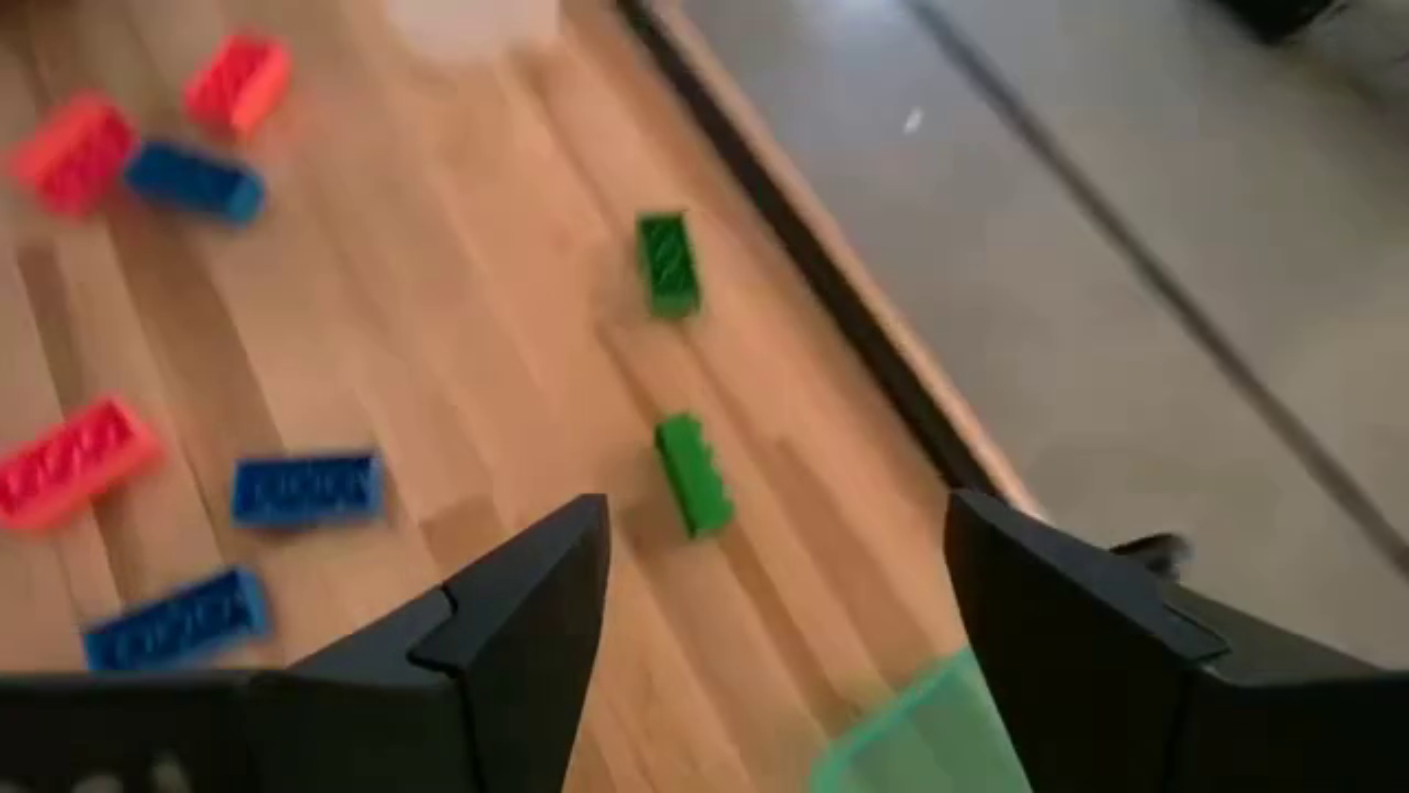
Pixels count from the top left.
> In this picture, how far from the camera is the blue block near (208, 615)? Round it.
13 in
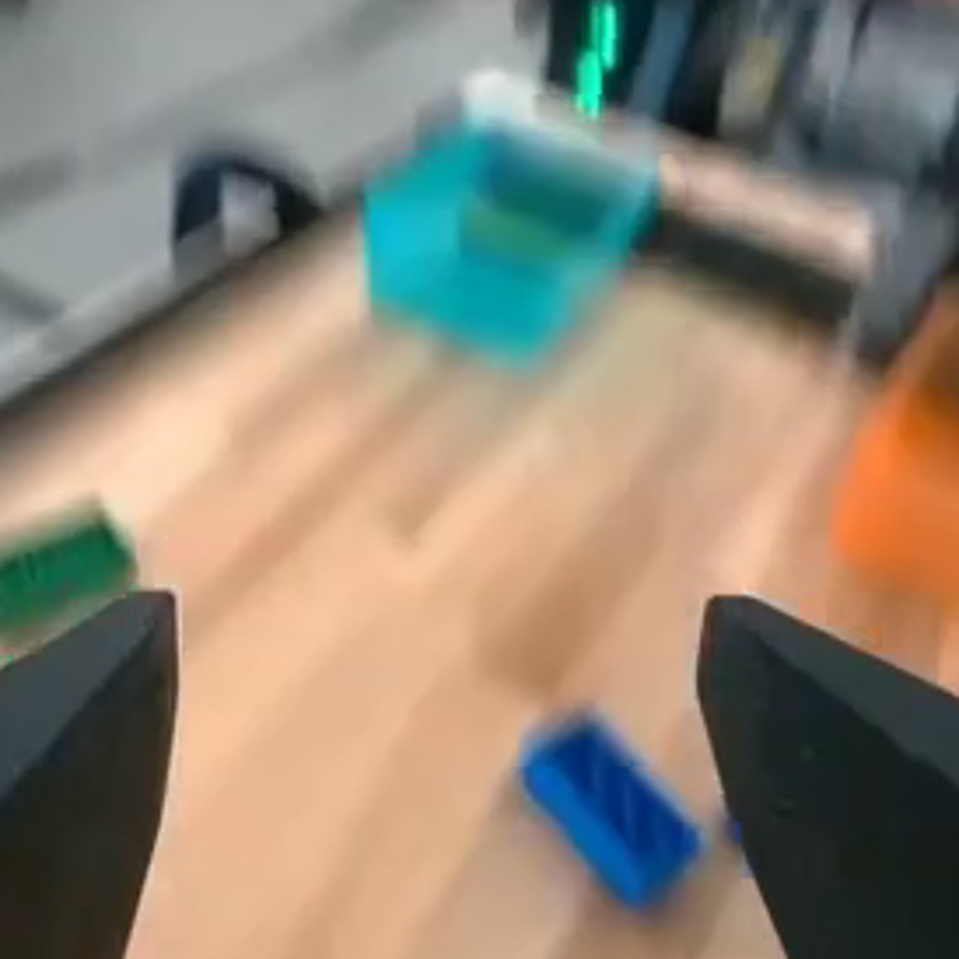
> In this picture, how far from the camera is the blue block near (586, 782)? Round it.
16 in
